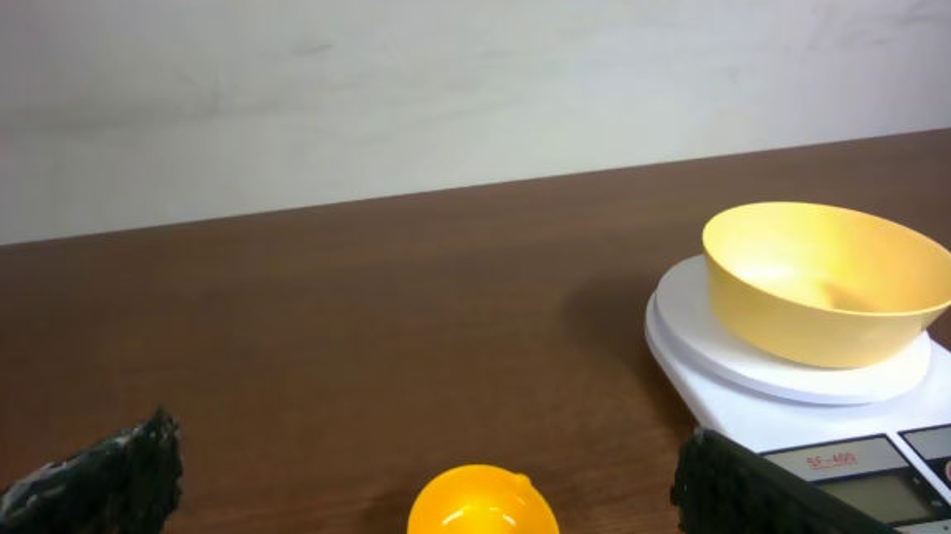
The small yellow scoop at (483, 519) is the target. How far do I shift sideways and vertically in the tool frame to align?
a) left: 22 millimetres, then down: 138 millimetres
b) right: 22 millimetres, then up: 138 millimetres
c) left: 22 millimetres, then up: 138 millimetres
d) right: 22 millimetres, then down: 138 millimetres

d) right: 22 millimetres, then down: 138 millimetres

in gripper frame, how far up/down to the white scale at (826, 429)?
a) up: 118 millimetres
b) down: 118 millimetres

b) down: 118 millimetres

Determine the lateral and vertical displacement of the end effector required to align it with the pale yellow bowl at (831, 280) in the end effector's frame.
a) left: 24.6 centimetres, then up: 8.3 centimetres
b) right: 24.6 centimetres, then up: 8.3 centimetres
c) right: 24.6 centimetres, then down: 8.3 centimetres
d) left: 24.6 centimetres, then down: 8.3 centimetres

c) right: 24.6 centimetres, then down: 8.3 centimetres

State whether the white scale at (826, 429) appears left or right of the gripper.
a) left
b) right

b) right

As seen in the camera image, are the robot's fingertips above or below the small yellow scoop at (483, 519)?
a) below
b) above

b) above

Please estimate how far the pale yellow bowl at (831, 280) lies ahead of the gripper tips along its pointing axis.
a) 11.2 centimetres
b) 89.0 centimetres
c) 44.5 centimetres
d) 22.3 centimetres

d) 22.3 centimetres

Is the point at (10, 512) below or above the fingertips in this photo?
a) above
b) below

b) below

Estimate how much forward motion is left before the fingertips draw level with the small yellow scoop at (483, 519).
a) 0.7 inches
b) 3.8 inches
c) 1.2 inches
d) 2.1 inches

b) 3.8 inches

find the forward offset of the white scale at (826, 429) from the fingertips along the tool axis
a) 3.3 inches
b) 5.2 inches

b) 5.2 inches

